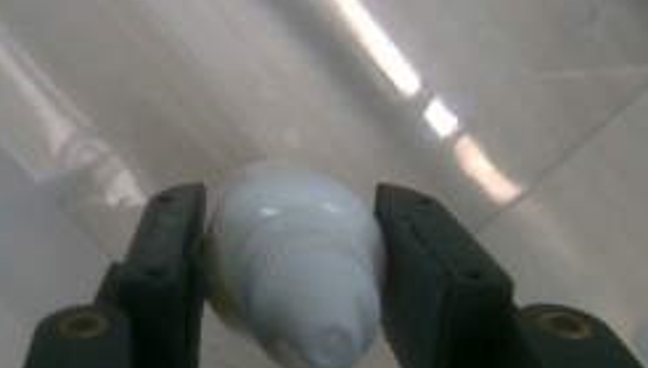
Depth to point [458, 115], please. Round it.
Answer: about 7 inches
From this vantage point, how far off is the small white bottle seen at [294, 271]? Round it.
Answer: about 3 inches
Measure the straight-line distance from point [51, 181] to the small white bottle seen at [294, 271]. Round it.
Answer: about 5 inches
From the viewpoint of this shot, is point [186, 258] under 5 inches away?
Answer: yes
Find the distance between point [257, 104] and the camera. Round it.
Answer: about 6 inches
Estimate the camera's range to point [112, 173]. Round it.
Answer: about 6 inches
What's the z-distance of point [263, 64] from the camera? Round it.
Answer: about 6 inches
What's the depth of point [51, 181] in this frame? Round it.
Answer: about 6 inches
